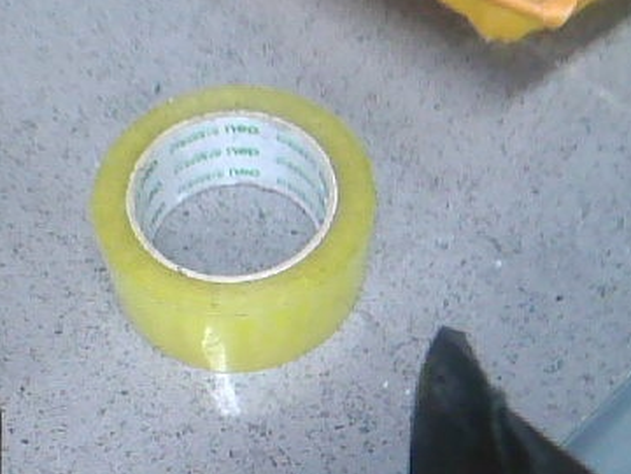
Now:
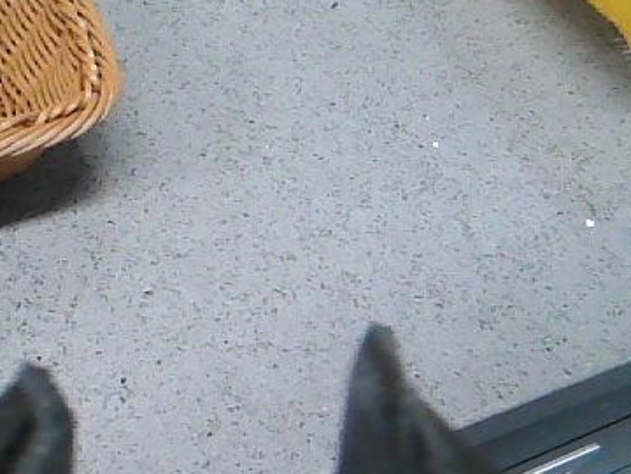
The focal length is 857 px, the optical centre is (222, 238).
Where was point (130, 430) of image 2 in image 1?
out of view
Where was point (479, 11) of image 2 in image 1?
[314, 41]
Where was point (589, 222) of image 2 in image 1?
[497, 262]
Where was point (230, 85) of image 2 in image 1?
[68, 230]
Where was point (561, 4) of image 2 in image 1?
[399, 1]
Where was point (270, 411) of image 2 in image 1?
out of view
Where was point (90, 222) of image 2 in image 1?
out of view
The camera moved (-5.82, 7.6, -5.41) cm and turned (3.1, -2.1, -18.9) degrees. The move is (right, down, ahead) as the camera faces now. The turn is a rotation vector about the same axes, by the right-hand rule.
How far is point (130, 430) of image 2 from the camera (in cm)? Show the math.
Same point in image 1: out of view, so can't triangulate
Depth ≈ 32.7 cm
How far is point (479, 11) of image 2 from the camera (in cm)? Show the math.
Same point in image 1: (314, 41)
Lens distortion: small
Corrected for the turn = (314, 41) rotated by (-3.1, 2.1, 18.9) degrees = (396, 133)
Parallax in y = 133 - 11 = 122 px
Pixels from centre = 133 - 238 = -105 px
Depth = (focal length * move down - pixels from centre * move ahead) / parallax = (857 * 7.6 - (-105) * (-5.41)) / 122 = (6513.2 - 568.05) / 122 = 5945.15 / 122 = 48.7 cm
